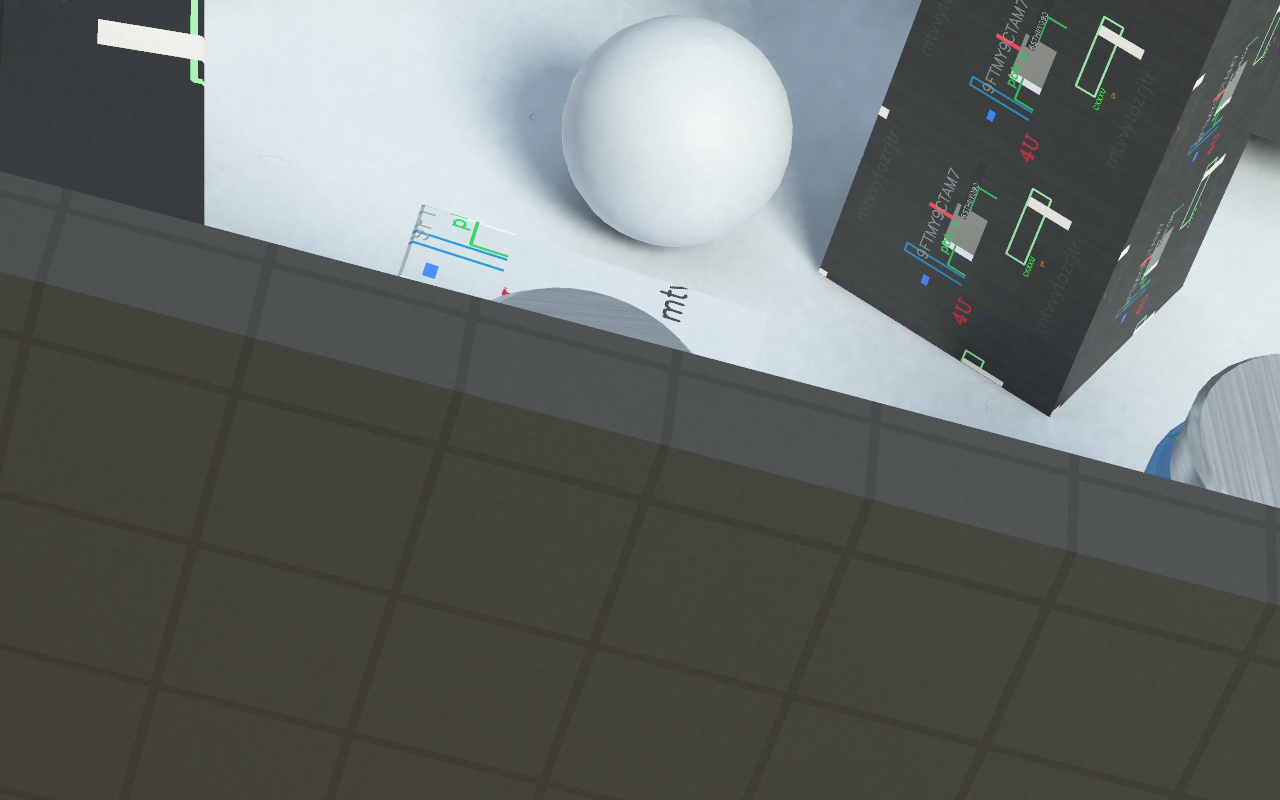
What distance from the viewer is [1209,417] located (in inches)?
36.48

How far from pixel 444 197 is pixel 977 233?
0.131m

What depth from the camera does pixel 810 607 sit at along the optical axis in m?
0.606

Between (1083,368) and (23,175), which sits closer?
(23,175)

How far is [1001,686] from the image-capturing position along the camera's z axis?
612 mm

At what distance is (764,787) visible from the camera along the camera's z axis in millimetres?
629

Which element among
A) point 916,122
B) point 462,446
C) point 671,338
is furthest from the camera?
point 916,122

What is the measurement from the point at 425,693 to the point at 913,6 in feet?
2.025

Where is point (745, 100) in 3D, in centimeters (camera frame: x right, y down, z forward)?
(2.5, -7.2, 107.3)

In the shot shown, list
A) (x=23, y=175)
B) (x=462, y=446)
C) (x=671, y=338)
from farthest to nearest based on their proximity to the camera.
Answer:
(x=23, y=175) → (x=671, y=338) → (x=462, y=446)

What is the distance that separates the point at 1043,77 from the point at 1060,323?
0.065 m

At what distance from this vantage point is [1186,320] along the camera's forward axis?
3.742 feet

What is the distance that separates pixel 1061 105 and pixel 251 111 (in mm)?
203

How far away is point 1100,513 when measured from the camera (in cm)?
60.3

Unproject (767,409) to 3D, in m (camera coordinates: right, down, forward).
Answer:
(0.017, 0.001, 0.600)

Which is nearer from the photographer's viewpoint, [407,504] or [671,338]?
[407,504]

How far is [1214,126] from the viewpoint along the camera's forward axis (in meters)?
1.073

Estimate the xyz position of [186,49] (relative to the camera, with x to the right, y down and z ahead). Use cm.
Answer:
(-10.7, -8.3, 105.4)

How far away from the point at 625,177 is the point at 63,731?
45.7 centimetres

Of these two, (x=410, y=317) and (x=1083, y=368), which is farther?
(x=1083, y=368)

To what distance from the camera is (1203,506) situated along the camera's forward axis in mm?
609

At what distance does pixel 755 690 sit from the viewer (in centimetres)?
61.7

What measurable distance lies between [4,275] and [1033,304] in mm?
533
